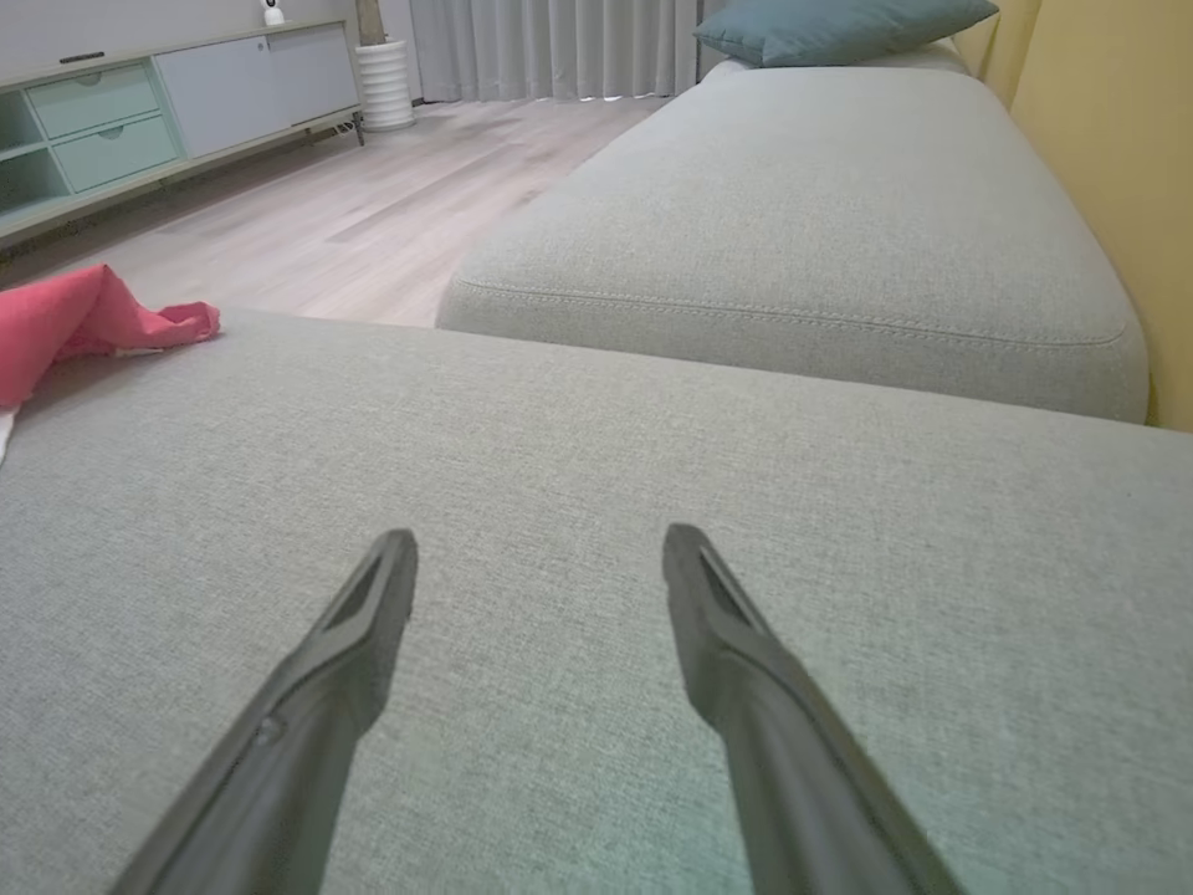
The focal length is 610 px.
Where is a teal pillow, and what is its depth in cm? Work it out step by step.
Pixel: (769, 32)
Endpoints: (695, 33), (955, 33)
Size in pixels = 955 - 695 = 260 px
True size ≈ 55.1 cm
Distance from the camera = focal length · true size / size in pixels = 610 · 55.1 / 260 = 129.3 cm
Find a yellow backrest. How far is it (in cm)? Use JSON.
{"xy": [1167, 110], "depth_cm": 46.8}
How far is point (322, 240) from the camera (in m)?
1.76
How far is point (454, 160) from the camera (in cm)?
238.8
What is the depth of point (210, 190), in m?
2.42
